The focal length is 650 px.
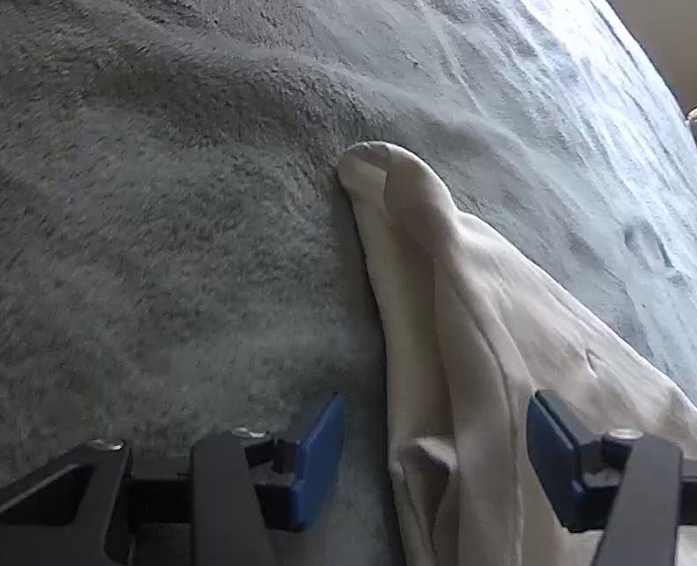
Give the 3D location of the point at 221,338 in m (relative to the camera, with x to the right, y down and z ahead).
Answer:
(-0.028, 0.012, 0.143)

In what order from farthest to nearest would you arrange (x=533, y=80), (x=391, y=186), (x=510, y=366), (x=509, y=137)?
(x=533, y=80) > (x=509, y=137) > (x=391, y=186) > (x=510, y=366)

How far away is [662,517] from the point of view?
0.232 feet

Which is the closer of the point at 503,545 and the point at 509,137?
the point at 503,545

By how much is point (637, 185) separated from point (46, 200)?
0.587 meters

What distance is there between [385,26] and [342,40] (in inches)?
2.26

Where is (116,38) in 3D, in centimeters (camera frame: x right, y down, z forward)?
(-6.2, -6.3, 15.6)

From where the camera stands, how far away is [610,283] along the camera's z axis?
36.7cm

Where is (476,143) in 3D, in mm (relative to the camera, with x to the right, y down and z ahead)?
(62, -69, 313)

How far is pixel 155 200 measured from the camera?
0.145m

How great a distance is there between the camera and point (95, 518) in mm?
75

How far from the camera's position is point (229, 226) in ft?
0.527

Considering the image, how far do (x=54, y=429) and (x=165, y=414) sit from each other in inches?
0.96

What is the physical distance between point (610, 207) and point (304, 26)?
31.5 cm

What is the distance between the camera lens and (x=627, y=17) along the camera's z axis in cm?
199.3

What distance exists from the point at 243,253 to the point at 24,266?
60 mm

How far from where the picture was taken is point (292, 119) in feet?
0.654

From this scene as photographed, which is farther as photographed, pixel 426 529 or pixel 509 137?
pixel 509 137

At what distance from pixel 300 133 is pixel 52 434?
127 millimetres

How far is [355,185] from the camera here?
20.5cm

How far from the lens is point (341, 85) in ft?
0.776

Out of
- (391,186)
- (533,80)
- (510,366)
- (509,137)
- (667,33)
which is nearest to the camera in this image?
(510,366)

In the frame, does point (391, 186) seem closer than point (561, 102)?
Yes
